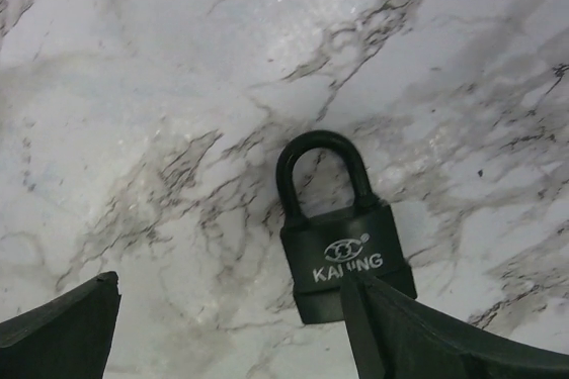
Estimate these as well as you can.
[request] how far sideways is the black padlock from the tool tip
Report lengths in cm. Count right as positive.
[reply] 5.3
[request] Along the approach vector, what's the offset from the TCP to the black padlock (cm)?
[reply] 3.1
